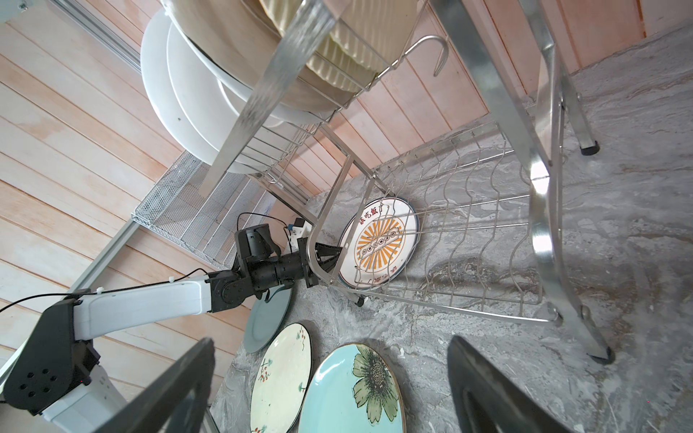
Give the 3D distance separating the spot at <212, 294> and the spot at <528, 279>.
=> About 47.2cm, straight-line.
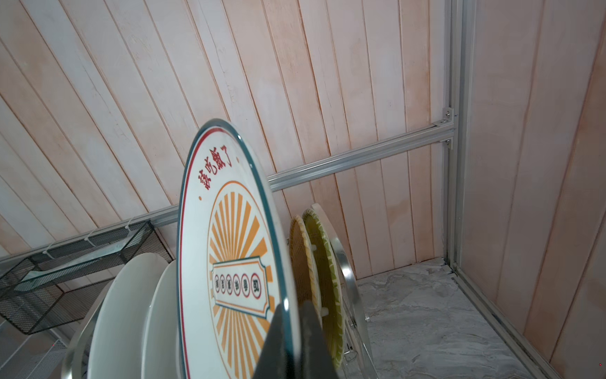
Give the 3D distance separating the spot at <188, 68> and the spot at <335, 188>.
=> About 42.7cm, straight-line.
